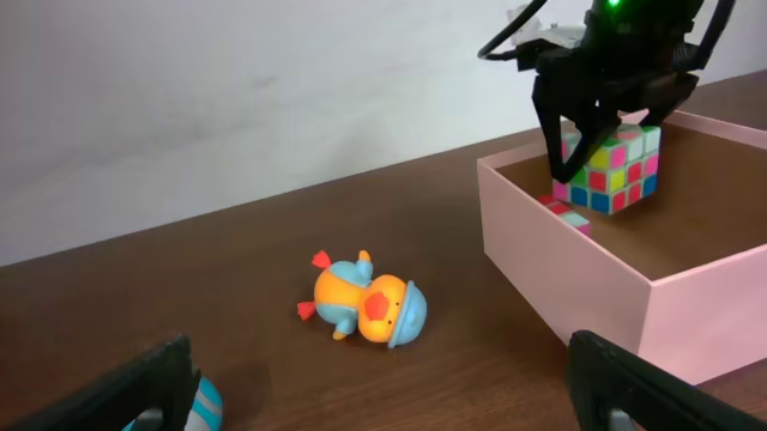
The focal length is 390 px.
**To close the gap between the cube @ 616,178 and the yellow toy by moving only the yellow toy, which way should the arm slide it in the image, left or right?
A. right B. left**
A.

**Would moving the gripper right in the camera's view bring it closer to the cube @ 616,178?
A. yes B. no**
A.

**Were the photo printed and hung upside down on a wall, which of the cube @ 616,178 or the yellow toy would be seen nearer the floor?
A. the cube B. the yellow toy**
A.

